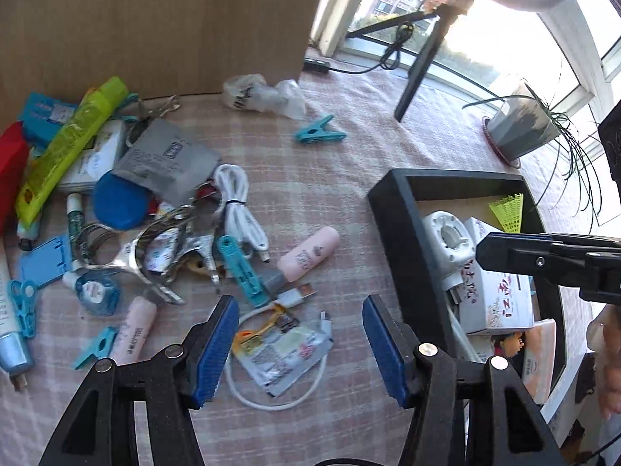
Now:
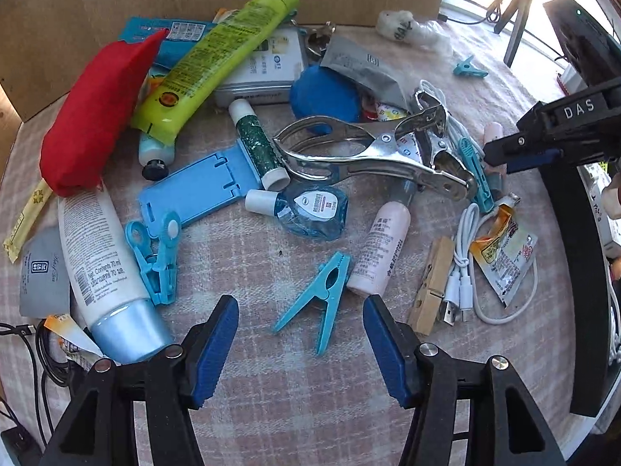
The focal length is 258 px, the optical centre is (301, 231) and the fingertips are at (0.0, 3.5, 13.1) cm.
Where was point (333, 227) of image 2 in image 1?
[102, 308]
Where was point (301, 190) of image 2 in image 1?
[89, 277]
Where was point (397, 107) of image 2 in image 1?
[172, 204]
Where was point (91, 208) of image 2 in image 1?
out of view
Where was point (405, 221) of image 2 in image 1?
[145, 313]
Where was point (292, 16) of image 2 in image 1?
[131, 100]
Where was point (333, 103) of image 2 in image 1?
[115, 207]
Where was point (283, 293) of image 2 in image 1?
[83, 345]
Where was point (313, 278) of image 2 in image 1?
[95, 340]
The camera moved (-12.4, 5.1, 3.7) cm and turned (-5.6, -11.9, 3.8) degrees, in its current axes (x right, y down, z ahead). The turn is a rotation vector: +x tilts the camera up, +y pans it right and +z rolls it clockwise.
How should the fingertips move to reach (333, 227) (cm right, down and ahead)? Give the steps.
In image 1: (102, 308)
Lens distortion: too large to triangulate
Estimated depth ≈ 13.4 cm
Right of the camera = (x - centre x) · depth / focal length = (333 - 301) · 13.4 / 258 = 1.7 cm
Down from the camera = (y - centre y) · depth / focal length = (227 - 231) · 13.4 / 258 = -0.2 cm
Offset = (right, down, depth) - fingertips = (1.7, -0.2, 13.4) - (0.0, 3.5, 13.1) = (1.7, -3.7, 0.3) cm
Between the fingers? no
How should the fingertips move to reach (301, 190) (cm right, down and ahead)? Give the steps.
In image 1: (89, 277)
Lens distortion: too large to triangulate
Estimated depth ≈ 13.8 cm
Right of the camera = (x - centre x) · depth / focal length = (301 - 301) · 13.8 / 258 = 0.0 cm
Down from the camera = (y - centre y) · depth / focal length = (190 - 231) · 13.8 / 258 = -2.2 cm
Offset = (right, down, depth) - fingertips = (0.0, -2.2, 13.8) - (0.0, 3.5, 13.1) = (0.0, -5.7, 0.7) cm
Between the fingers? no
